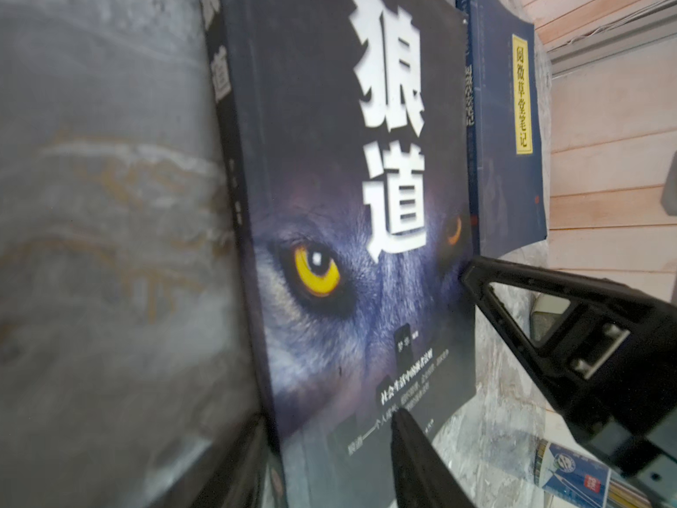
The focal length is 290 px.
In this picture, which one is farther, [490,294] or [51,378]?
[490,294]

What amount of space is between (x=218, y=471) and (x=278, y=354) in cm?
3.0

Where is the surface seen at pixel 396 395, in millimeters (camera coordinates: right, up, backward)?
(26, -59, -131)

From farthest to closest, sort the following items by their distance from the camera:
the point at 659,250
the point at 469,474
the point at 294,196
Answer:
the point at 659,250 → the point at 469,474 → the point at 294,196

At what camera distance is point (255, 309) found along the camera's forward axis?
0.276 feet

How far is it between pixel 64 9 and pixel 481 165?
8.75 inches

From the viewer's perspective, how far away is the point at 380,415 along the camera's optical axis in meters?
0.122

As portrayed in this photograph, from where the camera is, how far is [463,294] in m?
0.181

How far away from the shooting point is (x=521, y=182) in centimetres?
26.9

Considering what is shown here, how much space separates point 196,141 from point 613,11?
554mm

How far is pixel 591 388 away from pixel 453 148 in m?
0.132

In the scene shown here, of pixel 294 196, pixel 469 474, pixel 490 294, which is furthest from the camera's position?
pixel 469 474

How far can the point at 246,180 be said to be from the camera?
0.255 ft

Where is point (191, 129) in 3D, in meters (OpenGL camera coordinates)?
(-0.039, 0.031, -0.077)

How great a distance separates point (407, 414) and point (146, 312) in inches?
3.03

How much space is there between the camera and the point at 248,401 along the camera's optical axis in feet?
0.301

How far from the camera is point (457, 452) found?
0.218m

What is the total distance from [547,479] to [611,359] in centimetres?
41.4

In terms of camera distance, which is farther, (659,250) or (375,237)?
(659,250)

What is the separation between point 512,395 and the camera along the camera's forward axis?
0.328 meters

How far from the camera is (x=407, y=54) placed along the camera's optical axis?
129 millimetres

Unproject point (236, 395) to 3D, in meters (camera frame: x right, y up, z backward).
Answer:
(-0.031, -0.041, -0.089)

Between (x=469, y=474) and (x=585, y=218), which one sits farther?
(x=585, y=218)
